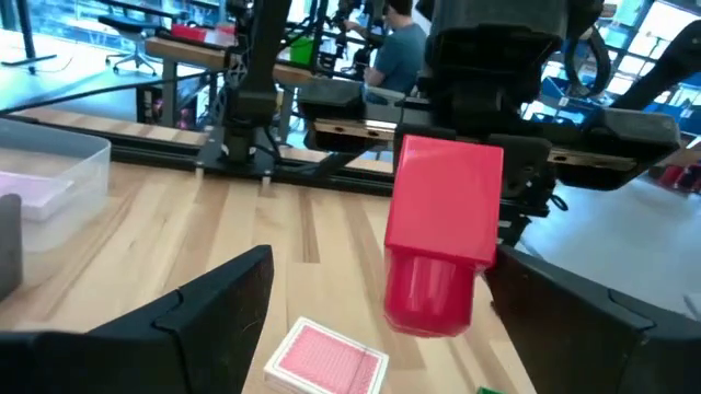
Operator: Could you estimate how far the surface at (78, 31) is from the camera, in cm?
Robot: 384.3cm
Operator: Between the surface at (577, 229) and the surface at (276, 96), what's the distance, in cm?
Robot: 305.8cm
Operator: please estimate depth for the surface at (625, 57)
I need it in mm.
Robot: 4255mm
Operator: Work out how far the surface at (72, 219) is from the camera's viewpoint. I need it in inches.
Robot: 15.4in
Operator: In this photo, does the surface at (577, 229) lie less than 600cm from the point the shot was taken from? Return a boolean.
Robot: true
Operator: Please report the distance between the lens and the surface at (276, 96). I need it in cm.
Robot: 55.2cm
